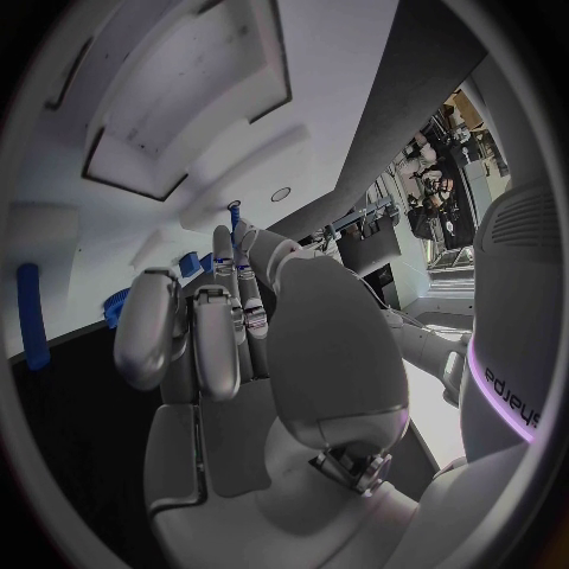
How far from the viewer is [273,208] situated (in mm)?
182

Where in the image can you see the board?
[71,237]

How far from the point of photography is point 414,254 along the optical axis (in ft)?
7.775

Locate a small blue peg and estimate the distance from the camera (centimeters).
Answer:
[234, 216], 12.2 centimeters

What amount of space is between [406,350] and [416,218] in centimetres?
273.7

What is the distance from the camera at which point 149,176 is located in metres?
0.042

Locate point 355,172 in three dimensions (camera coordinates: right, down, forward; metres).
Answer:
(0.120, -0.143, 0.215)

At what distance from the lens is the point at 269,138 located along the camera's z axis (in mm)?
82

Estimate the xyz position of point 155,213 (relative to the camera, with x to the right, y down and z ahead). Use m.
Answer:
(-0.084, -0.038, 0.084)

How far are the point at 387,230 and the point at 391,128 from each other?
1454 mm

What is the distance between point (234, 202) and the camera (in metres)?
0.122

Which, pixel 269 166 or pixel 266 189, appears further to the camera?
pixel 266 189

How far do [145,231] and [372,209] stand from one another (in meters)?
1.512

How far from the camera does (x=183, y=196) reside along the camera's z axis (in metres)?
0.089

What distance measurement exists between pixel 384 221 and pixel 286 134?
5.158ft

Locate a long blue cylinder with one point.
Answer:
(33,313)

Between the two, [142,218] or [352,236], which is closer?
[142,218]

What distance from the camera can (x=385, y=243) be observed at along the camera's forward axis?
50.01 inches

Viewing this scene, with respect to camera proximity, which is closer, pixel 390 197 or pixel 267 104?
pixel 267 104

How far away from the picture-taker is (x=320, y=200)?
0.935 ft
